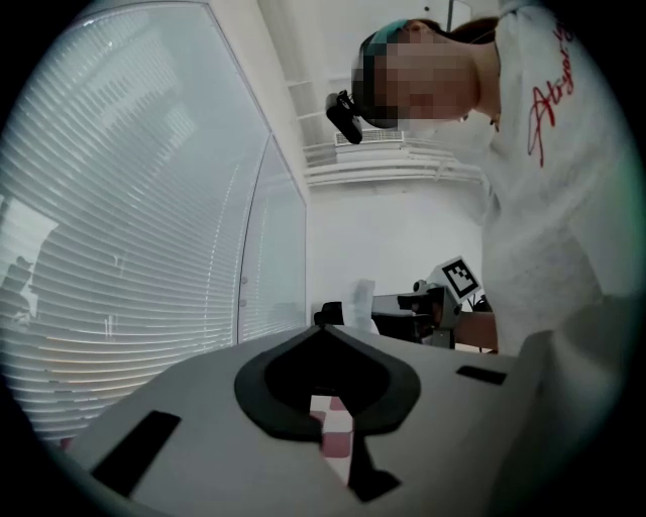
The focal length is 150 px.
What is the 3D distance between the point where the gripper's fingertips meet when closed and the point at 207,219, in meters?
0.639

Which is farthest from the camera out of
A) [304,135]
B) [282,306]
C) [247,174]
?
[304,135]

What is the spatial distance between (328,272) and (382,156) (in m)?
1.682

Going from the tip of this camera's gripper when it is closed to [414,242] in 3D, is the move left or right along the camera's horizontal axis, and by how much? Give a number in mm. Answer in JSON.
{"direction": "right", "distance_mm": 1225}

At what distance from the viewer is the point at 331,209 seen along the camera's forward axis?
2211mm

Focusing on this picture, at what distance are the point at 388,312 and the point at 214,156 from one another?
82.6 cm

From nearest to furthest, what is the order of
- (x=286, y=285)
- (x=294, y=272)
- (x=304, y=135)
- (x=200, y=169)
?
(x=200, y=169) → (x=286, y=285) → (x=294, y=272) → (x=304, y=135)

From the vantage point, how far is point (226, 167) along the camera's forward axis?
0.592 meters

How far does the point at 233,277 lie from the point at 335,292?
1.358 m

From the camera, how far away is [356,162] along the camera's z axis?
5.855ft

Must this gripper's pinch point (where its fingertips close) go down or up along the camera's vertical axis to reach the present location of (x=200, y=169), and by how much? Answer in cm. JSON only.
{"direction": "up", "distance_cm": 39.4}

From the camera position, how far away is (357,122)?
0.586 ft

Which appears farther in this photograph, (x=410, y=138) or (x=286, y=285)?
(x=410, y=138)

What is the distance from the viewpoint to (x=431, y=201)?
198.9cm

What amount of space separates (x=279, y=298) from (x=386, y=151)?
2.101 metres

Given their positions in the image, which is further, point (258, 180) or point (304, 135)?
point (304, 135)

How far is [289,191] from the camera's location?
1.407 m

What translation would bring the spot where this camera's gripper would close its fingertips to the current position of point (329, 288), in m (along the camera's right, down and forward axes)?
(0.088, 0.338, 1.738)

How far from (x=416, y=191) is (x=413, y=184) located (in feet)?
0.527

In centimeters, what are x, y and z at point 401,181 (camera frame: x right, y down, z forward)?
(132.2, -125.7, 221.3)

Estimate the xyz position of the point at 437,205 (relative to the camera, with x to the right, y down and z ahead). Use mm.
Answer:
(1785, -790, 1950)

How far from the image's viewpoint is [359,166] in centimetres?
180.1

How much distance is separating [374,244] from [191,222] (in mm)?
1890

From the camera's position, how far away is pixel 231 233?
25.42 inches

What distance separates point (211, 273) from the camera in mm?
518

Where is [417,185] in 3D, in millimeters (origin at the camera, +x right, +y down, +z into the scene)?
(1575, -1178, 2132)

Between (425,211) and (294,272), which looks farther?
(425,211)
